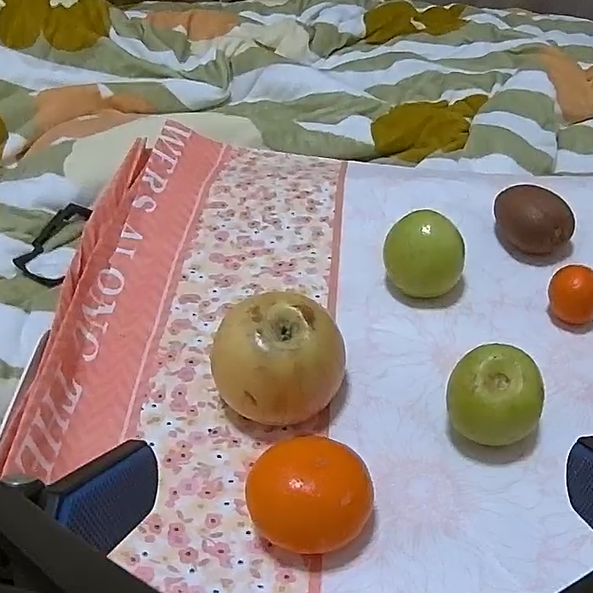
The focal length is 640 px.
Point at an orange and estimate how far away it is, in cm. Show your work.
Location: (311, 496)
Edges: (245, 495), (372, 495)
Size in pixels = 372 - 245 = 127 px
Physical size: about 5.7 cm
Depth = focal length * physical size / size in pixels = 640 * 5.7 / 127 = 28.7 cm
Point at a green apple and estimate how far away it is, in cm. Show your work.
Location: (496, 392)
Edges: (495, 343), (495, 446)
Size in pixels = 446 - 343 = 103 px
Physical size: about 5.2 cm
Depth = focal length * physical size / size in pixels = 640 * 5.2 / 103 = 32.3 cm
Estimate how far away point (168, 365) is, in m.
0.37
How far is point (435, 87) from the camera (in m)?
1.02
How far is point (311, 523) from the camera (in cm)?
26.9
